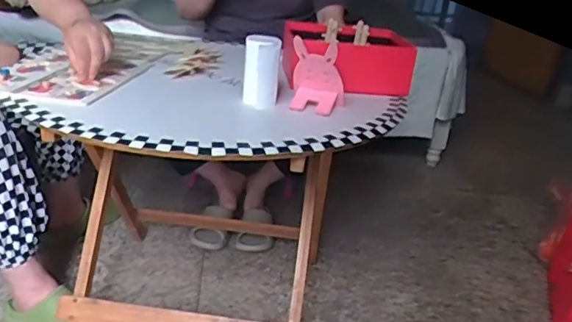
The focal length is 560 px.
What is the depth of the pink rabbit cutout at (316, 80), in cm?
101.4
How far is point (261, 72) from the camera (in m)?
0.97
